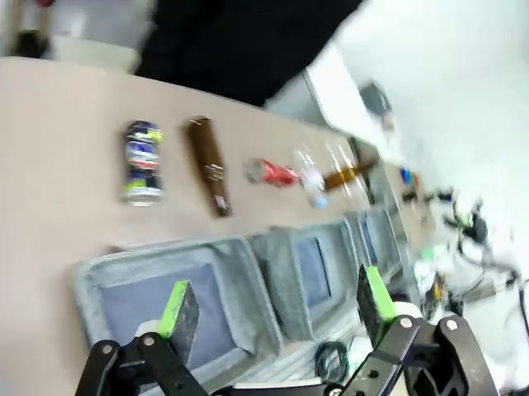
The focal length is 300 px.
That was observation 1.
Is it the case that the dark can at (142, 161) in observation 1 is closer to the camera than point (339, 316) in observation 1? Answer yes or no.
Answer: yes
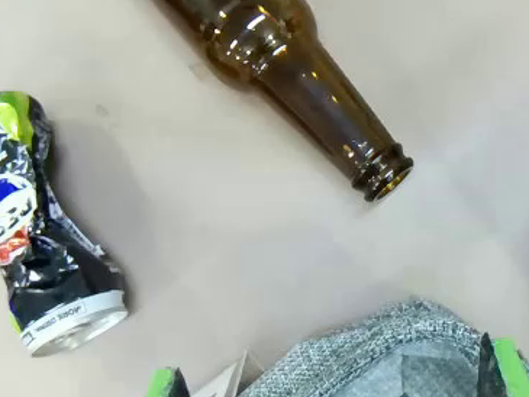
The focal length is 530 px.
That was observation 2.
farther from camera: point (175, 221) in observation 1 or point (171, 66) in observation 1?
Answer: point (171, 66) in observation 1
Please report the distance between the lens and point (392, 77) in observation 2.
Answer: Around 24.7 cm.
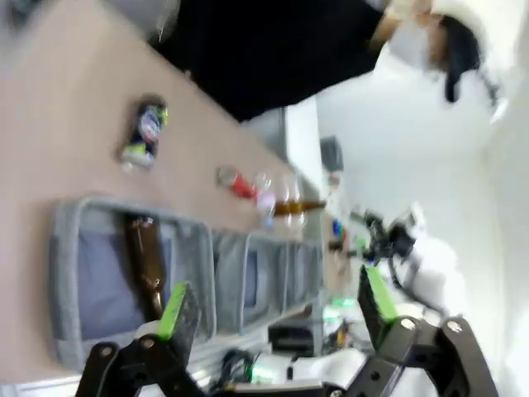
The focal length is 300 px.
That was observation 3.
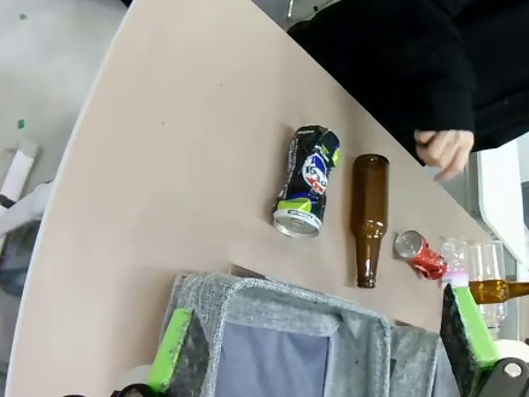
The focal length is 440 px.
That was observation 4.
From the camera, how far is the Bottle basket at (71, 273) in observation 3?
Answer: 26.4 cm, roughly.
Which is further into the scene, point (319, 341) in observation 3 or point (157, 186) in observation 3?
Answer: I'd go with point (319, 341) in observation 3.
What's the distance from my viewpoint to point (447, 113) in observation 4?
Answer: 57.0 cm from the camera.
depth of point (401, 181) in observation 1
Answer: Around 197.8 cm.
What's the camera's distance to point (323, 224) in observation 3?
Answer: 206.3 cm, roughly.
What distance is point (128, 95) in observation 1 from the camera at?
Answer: Depth: 49.5 cm.
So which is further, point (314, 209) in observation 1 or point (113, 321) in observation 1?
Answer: point (314, 209) in observation 1
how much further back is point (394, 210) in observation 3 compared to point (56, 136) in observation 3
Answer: Depth difference is 301.4 cm.
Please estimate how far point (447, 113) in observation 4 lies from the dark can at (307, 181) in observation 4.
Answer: About 24.3 cm, straight-line.
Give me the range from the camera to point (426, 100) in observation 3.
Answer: Maybe 229.2 cm.
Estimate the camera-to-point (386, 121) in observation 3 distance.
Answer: Looks like 268.8 cm.
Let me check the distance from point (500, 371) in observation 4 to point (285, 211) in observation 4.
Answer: About 39.5 cm apart.
